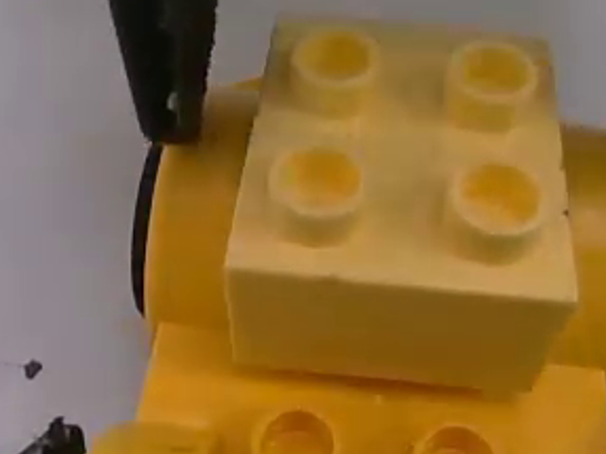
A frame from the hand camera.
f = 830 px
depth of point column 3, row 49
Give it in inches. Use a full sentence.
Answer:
The estimated depth of point column 3, row 49 from the camera is 6 in.
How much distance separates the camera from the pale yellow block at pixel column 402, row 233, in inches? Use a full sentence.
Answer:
The camera depth at the pale yellow block at pixel column 402, row 233 is 3 in.
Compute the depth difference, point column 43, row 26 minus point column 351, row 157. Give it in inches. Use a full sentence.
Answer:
Behind point column 351, row 157, at a greater camera distance, sits point column 43, row 26, by 3 in.
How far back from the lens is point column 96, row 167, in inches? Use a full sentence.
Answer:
Point column 96, row 167 is at a depth of 5 in.
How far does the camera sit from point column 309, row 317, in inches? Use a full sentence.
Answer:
The distance between the lens and point column 309, row 317 is 3 in.
